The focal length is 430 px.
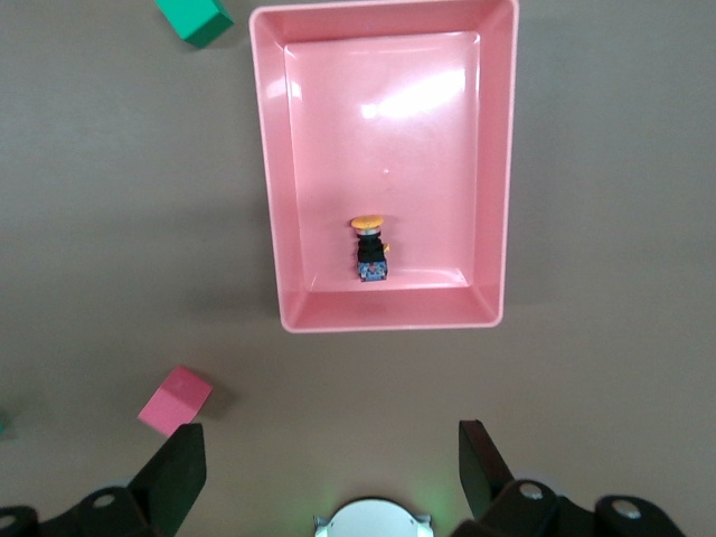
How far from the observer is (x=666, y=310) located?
1.837 ft

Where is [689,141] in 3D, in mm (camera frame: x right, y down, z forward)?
(380, -149, 495)

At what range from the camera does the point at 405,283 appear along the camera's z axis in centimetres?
56.4

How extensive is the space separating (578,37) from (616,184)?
17.2cm

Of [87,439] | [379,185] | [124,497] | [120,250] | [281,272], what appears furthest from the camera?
[87,439]

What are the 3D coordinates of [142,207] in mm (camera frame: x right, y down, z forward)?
(-277, -80, 547)

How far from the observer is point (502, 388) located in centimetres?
60.6

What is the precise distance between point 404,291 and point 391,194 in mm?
125

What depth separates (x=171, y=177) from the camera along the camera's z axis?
53.4 cm

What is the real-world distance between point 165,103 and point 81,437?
523mm

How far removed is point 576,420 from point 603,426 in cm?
4.1

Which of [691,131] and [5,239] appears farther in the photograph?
[5,239]

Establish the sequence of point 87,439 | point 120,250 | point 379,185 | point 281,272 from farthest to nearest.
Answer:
point 87,439, point 120,250, point 379,185, point 281,272

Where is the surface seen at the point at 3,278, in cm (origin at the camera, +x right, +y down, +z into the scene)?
(-48.6, 1.1, 58.4)

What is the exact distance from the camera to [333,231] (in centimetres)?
54.7

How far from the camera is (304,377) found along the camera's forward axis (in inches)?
24.16

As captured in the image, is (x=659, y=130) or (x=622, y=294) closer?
(x=659, y=130)

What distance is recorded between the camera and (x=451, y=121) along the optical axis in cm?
49.9

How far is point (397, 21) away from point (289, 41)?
12.5 cm

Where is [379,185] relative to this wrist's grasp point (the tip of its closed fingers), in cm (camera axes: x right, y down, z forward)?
(3.4, -16.3, 36.3)

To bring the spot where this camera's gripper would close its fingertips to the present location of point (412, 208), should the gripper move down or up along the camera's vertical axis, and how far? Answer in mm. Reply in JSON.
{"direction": "up", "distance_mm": 136}

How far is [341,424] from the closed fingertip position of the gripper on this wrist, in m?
0.500

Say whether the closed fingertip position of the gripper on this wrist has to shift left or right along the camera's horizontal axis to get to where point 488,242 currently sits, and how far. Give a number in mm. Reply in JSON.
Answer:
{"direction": "right", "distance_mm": 155}

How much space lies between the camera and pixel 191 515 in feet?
2.305

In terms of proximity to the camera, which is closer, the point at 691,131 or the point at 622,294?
the point at 691,131

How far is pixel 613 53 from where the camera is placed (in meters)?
0.471

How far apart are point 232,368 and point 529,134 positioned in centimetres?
49.5
